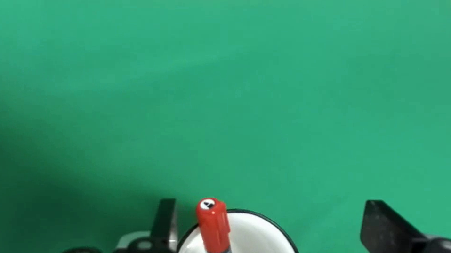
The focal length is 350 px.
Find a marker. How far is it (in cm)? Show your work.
Position in the image: (214, 231)
Opposite edges: (203, 243), (229, 238)
Size in pixels = √((229 - 203)² + (243 - 238)²) = 26 px
Physical size ≈ 1.7 cm
Distance from the camera = focal length × physical size / size in pixels = 350 × 1.7 / 26 = 22.9 cm
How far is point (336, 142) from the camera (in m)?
0.383
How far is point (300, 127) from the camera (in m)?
0.376
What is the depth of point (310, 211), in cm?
35.1
